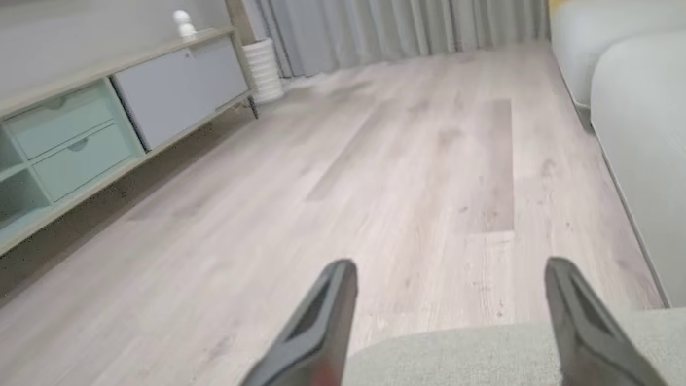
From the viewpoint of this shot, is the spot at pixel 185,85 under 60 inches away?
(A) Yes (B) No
(B)

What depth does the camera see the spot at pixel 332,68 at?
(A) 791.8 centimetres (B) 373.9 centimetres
(B)

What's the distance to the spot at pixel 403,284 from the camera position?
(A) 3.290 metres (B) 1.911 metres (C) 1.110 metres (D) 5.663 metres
(C)

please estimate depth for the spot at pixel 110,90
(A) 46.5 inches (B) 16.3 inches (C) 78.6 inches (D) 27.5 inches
(C)

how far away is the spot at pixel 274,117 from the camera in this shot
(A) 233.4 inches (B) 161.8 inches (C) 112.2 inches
(C)

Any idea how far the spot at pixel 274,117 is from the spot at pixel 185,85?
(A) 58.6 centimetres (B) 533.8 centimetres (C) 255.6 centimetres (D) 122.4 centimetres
(A)

